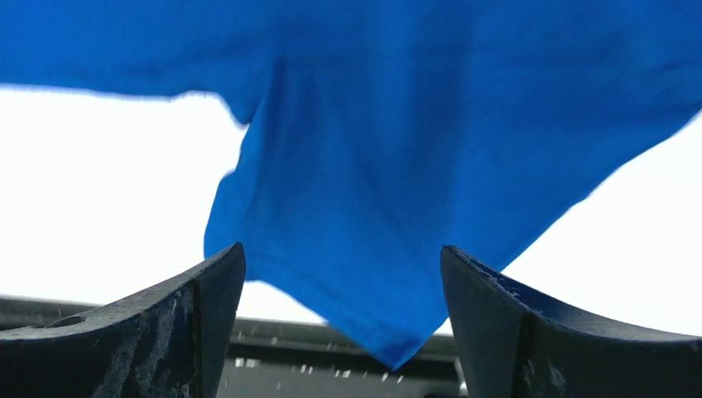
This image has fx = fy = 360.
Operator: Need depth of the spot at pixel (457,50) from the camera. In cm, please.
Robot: ~15.3 cm
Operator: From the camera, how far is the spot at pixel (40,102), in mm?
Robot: ~186 mm
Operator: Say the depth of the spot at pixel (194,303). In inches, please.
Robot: ~3.9 in
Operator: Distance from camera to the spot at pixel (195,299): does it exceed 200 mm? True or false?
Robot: false
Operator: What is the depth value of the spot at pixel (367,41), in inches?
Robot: ~6.1 in
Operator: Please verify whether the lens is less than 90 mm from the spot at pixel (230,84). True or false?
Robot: false
